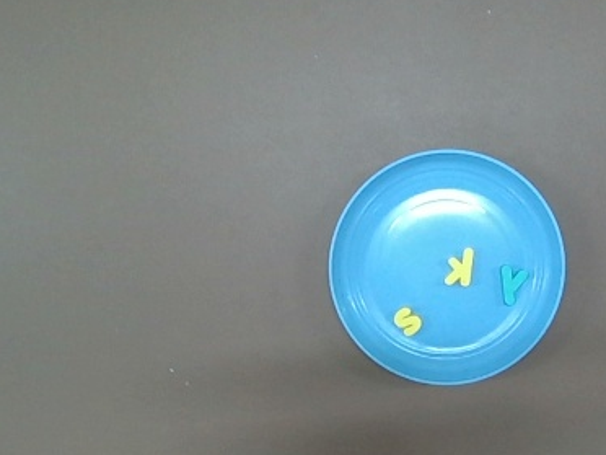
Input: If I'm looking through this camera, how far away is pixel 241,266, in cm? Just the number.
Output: 56.8
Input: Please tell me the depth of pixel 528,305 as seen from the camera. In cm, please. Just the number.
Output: 51.7
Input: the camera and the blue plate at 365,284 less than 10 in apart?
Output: No
